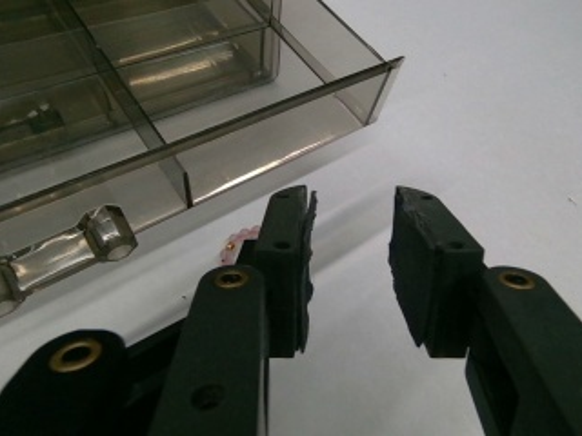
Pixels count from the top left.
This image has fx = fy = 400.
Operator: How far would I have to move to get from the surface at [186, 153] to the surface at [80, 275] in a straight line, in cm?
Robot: approx. 7.1 cm
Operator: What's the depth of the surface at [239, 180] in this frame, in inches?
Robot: approx. 4.9 in
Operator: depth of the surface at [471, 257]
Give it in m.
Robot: approx. 0.073 m
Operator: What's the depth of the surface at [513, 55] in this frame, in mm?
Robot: approx. 247 mm
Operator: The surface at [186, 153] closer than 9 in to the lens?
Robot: yes
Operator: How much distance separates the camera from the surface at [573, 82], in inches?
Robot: approx. 9.3 in
